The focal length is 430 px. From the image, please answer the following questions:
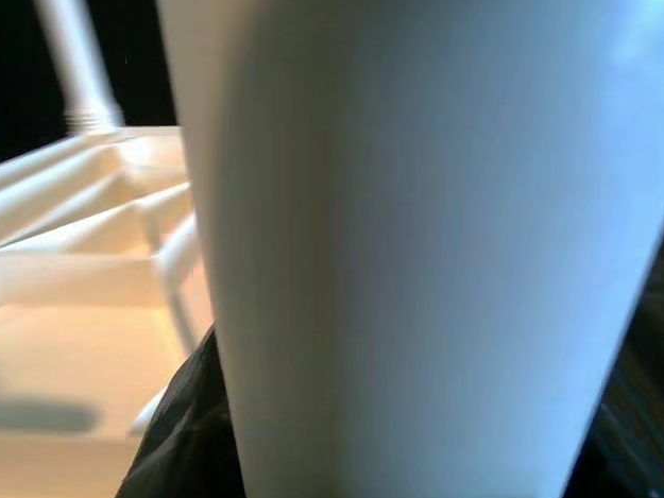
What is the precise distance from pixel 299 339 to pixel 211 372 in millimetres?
18

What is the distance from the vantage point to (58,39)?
0.389 metres

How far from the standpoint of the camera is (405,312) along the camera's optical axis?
0.053 meters

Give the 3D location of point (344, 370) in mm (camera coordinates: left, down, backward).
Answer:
(-2, 16, -57)

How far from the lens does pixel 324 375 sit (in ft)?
0.189

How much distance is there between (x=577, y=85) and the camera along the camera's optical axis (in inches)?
1.76

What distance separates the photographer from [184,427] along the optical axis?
0.060 m

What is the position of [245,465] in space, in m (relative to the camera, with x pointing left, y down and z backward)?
(0.013, 0.033, -0.065)

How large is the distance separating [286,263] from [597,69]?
0.041 metres

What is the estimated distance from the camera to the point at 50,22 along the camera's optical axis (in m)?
0.385

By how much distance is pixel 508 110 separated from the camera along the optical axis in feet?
0.149

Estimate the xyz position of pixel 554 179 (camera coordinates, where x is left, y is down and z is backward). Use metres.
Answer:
(-0.025, -0.008, -0.048)

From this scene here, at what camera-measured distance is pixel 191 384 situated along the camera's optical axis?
0.064 meters

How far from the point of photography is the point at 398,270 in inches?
2.03

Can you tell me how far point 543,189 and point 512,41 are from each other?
0.054 ft

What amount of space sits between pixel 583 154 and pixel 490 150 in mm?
11

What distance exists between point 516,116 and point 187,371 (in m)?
0.058

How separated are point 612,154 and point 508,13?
0.020m
